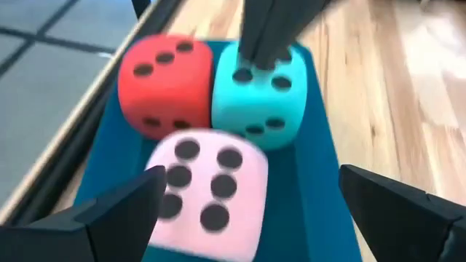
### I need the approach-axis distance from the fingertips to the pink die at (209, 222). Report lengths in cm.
1.4 cm

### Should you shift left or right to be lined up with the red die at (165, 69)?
Left

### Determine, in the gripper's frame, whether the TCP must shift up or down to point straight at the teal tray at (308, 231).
Down

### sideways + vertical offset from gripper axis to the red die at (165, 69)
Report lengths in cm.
Left: 6.8 cm / up: 3.8 cm

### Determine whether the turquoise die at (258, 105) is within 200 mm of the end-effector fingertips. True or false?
True

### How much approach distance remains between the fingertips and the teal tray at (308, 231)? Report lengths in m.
0.071 m

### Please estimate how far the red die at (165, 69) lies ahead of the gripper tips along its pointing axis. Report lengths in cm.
10.7 cm

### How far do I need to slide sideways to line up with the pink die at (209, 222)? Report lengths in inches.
Left: 1.0 in

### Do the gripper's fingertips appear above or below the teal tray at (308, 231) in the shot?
Above

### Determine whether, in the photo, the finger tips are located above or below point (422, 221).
Above

